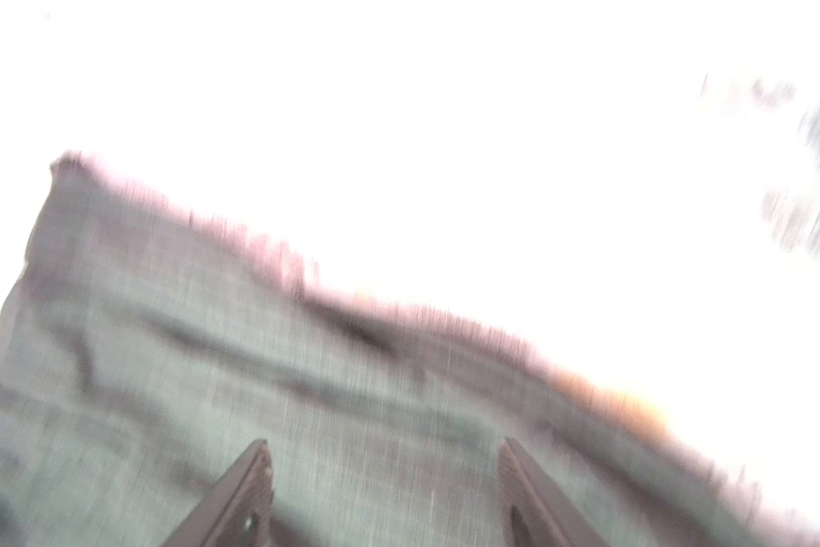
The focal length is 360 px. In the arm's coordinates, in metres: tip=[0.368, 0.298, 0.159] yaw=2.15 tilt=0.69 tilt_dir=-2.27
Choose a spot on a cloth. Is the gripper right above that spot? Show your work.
Cloth: pixel (56, 454)
Where the gripper would land: (433, 383)
Offset right in the picture ≈ -0.276 m
Offset up in the picture ≈ -0.051 m
Picture right, in the arm's axes = (cos(yaw), sin(yaw)) = (cos(2.15), sin(2.15)) = (-0.547, 0.837)
Picture up, in the arm's axes = (-sin(yaw), cos(yaw)) = (-0.837, -0.547)
Move = offset right * picture right + offset up * picture up = -0.276 * (-0.547, 0.837) + (-0.051) * (-0.837, -0.547) = (0.194, -0.203) m
Target = tip + move = (0.368, 0.298) + (0.194, -0.203) = (0.562, 0.095) m
Distance to move = sqrt(0.194^2 + (-0.203)^2) = 0.281 m
Lined up (within 0.02 m)? 0.281 >= 0.02, so no
